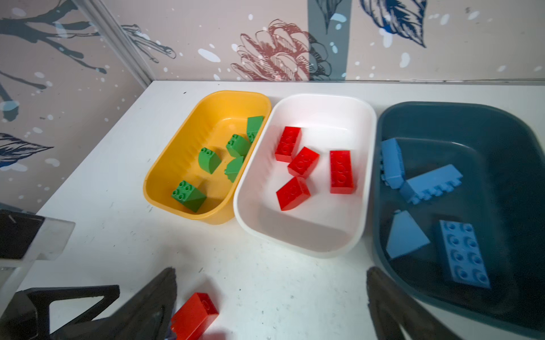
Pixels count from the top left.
If air were blown at the dark teal plastic tub at 472,136 from the photo's middle outward, which way would the dark teal plastic tub at 472,136 be pushed, left or right?
=> right
Suppose a hand presses on the camera-view right side of the light blue sloped plastic brick at 407,238 and shoves it sideways; will the light blue sloped plastic brick at 407,238 go toward the gripper or away from the gripper?
=> toward the gripper
Suppose the dark teal plastic tub at 472,136 gets flicked horizontally so it crosses the whole picture before leaving. Does it go right or left?
=> left
